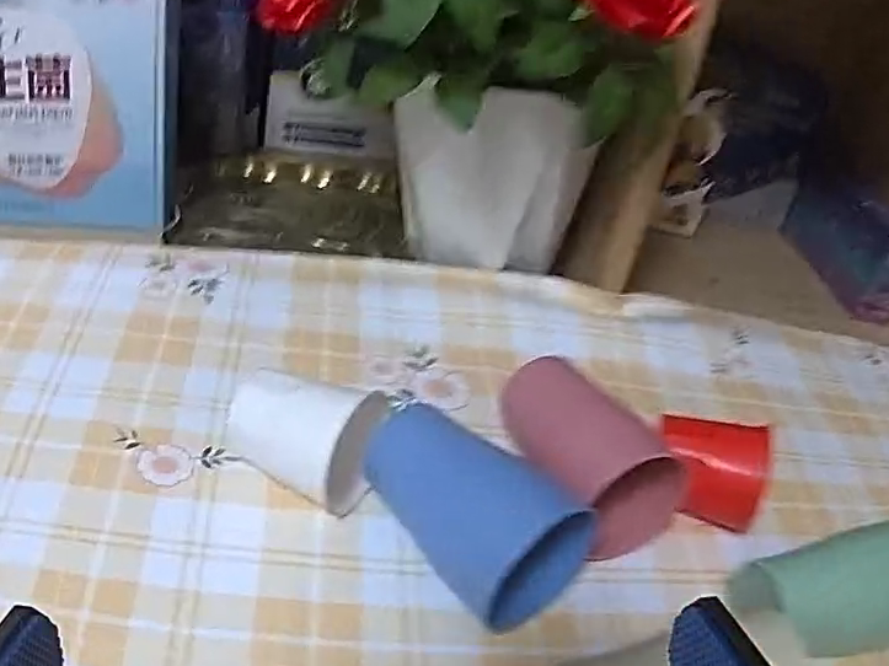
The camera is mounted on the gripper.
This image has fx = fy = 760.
<question>Can I get the width of the white cup @ (294, 430), in inches?</question>
<answer>I'd estimate 2.8 inches.</answer>
<question>What would you say the width of the blue cup @ (492, 525) is, in inches?</question>
<answer>2.5 inches, roughly.</answer>
<question>What's the distance to the white cup @ (294, 430) from the camera position, in inches?</question>
<answer>Looks like 14.3 inches.</answer>
<question>If I drew a straight line from the white cup @ (294, 430) to the blue cup @ (492, 525), how long would it be, in inches?</question>
<answer>approx 4.2 inches</answer>
<question>The length of the blue cup @ (492, 525) is what, in inches?</question>
<answer>Best guess, 4.9 inches.</answer>
